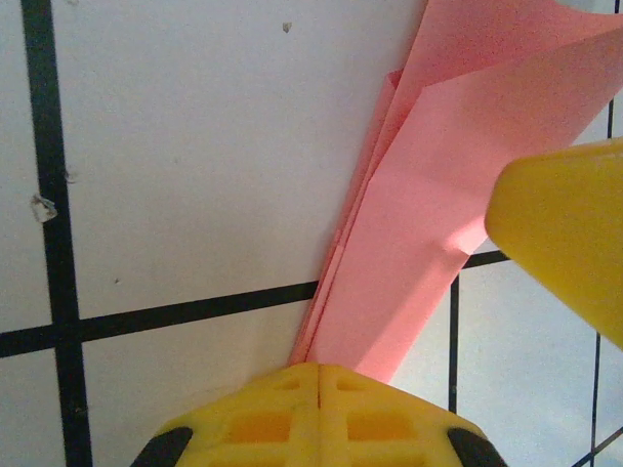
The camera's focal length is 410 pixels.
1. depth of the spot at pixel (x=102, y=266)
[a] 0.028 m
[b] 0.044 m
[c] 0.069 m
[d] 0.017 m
c
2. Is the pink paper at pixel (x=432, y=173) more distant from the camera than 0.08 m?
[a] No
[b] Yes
b
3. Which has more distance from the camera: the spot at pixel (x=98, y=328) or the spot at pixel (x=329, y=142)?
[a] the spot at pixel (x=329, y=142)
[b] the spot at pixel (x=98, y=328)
a
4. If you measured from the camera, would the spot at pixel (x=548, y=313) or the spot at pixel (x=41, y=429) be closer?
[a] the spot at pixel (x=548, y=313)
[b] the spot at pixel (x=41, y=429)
b
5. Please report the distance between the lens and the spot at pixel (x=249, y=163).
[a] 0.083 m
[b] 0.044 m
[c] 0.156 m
a
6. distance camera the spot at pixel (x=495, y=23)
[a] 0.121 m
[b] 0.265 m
a
